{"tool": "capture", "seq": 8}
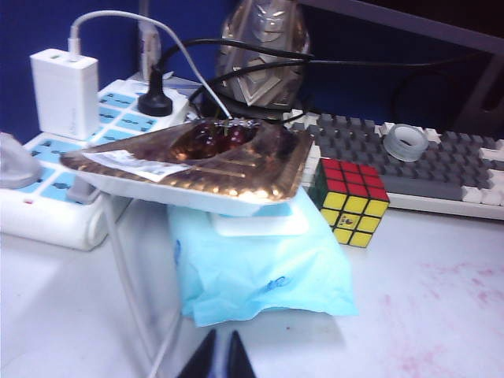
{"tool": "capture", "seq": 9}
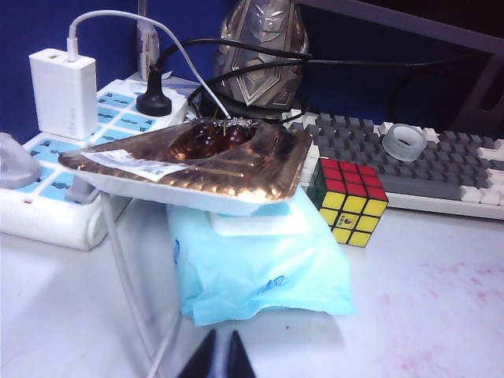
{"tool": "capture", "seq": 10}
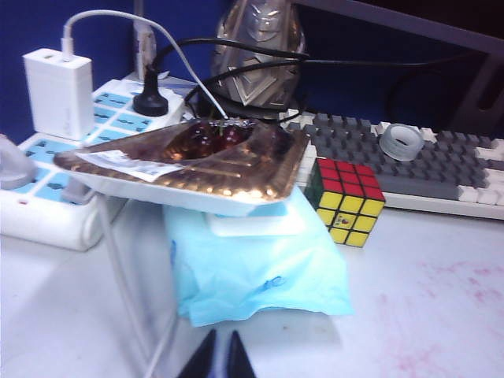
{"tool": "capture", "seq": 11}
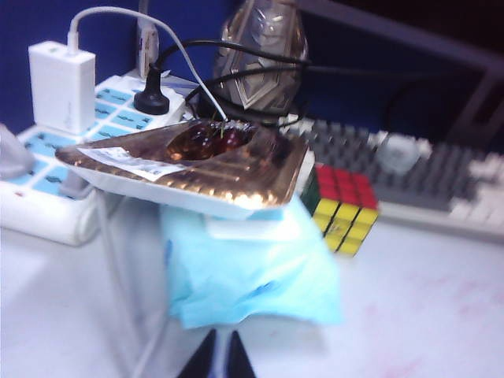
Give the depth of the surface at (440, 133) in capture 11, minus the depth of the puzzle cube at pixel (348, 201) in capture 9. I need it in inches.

10.0 in

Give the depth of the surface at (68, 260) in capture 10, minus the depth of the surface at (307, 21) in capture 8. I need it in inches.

-9.9 in

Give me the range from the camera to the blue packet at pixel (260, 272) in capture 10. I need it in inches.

about 9.0 in

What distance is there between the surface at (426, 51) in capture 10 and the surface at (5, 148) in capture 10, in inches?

about 20.8 in

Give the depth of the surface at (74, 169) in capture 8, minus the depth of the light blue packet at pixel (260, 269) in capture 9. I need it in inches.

-1.4 in

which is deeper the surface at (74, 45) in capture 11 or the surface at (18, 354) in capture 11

the surface at (74, 45) in capture 11

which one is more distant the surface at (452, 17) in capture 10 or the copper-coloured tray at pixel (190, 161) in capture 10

the surface at (452, 17) in capture 10

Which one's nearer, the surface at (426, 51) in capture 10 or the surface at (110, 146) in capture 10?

the surface at (110, 146) in capture 10

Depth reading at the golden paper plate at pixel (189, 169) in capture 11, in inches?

about 8.5 in

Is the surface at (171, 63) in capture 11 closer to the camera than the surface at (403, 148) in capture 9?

nope

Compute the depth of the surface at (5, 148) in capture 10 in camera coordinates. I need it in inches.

about 10.0 in

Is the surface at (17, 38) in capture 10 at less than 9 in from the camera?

nope

